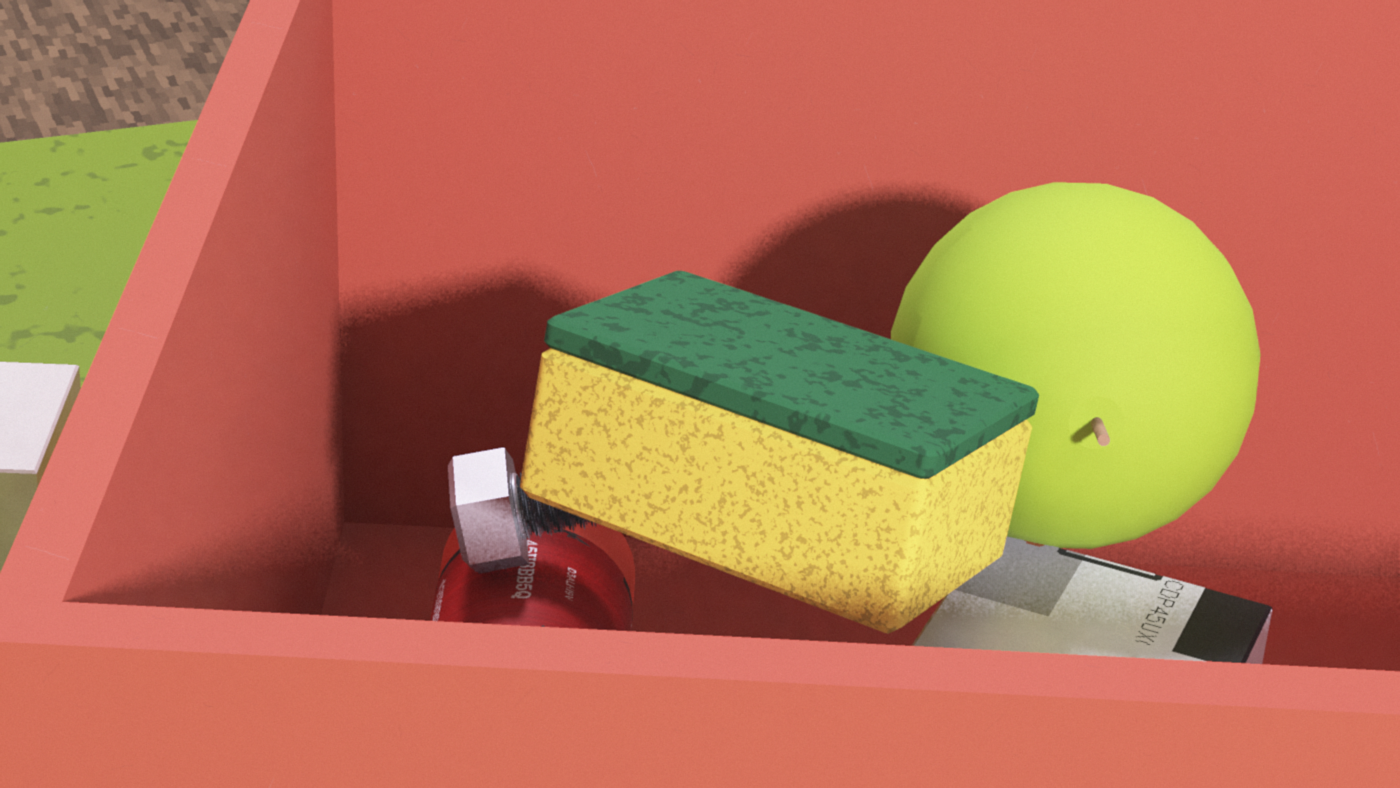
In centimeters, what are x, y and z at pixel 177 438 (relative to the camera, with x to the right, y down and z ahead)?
(-9.2, 0.8, 48.4)

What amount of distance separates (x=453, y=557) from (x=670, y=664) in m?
0.26

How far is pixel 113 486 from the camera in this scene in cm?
43.3

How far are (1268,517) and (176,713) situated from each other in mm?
392

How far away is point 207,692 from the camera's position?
39.6 centimetres

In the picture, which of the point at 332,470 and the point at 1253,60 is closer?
the point at 1253,60

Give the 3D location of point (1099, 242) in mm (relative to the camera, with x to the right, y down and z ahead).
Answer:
(82, -31, 561)

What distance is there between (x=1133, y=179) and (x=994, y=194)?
34mm

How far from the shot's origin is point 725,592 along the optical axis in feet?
2.32

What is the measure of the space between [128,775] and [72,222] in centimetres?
49.6

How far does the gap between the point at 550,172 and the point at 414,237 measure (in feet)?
0.13

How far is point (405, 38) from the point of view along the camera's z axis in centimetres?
65.6

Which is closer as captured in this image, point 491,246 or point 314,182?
point 314,182

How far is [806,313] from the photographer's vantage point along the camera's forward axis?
1.882ft

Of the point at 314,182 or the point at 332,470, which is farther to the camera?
the point at 332,470

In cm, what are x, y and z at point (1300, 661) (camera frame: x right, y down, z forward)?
(15.1, 6.7, 69.1)

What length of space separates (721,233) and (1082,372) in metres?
0.15

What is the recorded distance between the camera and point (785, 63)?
2.155ft

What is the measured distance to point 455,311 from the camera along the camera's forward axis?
2.274 ft

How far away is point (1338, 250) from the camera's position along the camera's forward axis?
67.8cm

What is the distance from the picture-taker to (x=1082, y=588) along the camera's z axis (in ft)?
1.88
